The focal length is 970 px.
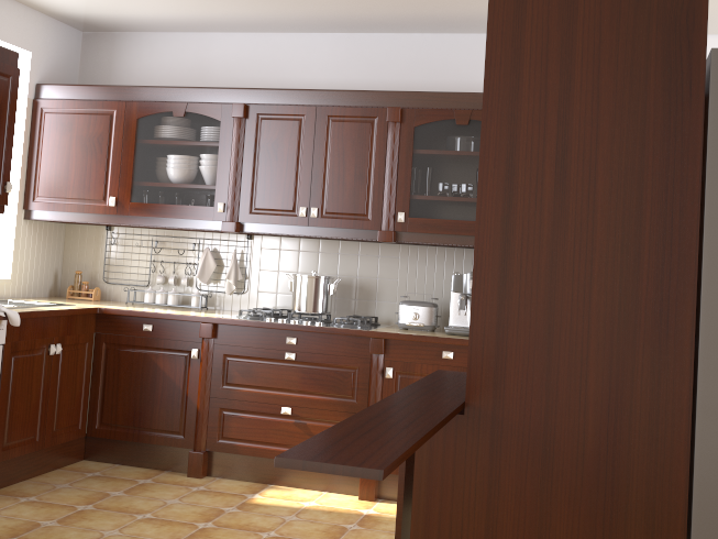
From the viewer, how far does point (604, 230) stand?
251 cm

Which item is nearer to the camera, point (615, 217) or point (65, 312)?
point (615, 217)

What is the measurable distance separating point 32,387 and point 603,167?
3.19 metres

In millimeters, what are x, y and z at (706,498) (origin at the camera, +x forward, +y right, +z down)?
(2453, 856, 562)

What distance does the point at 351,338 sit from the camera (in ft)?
15.9

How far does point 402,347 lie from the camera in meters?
4.79

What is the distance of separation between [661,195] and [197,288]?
11.9ft

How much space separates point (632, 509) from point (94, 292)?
3916 millimetres

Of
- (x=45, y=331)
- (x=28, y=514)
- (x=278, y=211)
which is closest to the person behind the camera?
(x=28, y=514)

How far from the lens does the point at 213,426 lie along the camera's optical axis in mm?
5036

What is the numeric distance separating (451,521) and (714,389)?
0.75m

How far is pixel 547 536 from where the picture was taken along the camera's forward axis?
2.55 m

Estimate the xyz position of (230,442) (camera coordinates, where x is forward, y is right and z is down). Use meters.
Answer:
(5.02, -0.65, 0.87)

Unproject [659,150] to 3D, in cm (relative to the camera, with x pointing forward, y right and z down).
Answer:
(248, 77, -31)

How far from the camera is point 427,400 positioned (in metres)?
2.57

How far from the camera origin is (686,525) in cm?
246

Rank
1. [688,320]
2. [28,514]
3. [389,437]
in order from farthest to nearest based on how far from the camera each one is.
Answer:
[28,514]
[688,320]
[389,437]

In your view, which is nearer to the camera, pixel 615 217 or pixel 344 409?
pixel 615 217

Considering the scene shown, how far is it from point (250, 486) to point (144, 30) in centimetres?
274

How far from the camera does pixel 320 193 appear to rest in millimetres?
5027

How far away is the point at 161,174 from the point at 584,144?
10.5 ft

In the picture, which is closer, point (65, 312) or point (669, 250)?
point (669, 250)

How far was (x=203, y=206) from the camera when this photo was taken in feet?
17.0
